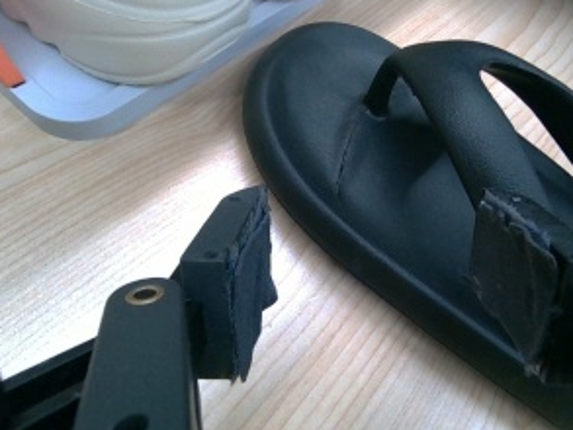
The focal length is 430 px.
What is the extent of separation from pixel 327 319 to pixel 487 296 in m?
0.08

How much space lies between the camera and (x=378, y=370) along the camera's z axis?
0.527 feet

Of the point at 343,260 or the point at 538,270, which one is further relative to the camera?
the point at 343,260

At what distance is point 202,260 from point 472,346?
11.8 cm

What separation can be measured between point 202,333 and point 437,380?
12.2 cm

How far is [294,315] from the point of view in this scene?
0.541 ft

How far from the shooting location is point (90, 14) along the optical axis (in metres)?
0.16

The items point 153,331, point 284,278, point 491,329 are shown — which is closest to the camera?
point 153,331

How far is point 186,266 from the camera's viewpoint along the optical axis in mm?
74

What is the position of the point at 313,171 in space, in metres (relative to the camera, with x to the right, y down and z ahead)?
(0.012, -0.018, 0.174)

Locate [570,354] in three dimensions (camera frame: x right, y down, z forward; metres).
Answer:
(0.051, 0.025, 0.071)

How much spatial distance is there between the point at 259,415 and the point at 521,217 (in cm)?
11.1

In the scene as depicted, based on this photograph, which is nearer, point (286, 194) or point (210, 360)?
point (210, 360)

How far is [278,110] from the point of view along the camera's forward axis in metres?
0.18

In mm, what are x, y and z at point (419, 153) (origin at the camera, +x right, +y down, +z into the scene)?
(62, -29, 192)

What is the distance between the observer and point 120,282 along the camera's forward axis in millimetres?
161

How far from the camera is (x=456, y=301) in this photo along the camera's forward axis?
0.493ft

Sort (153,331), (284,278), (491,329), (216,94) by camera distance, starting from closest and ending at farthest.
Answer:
(153,331) < (491,329) < (284,278) < (216,94)

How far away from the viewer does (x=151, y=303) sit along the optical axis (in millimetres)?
70

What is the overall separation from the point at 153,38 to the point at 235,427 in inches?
5.63

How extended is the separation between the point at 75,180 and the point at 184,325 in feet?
0.43

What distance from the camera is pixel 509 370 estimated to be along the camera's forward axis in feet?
0.48

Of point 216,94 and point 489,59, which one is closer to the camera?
point 489,59
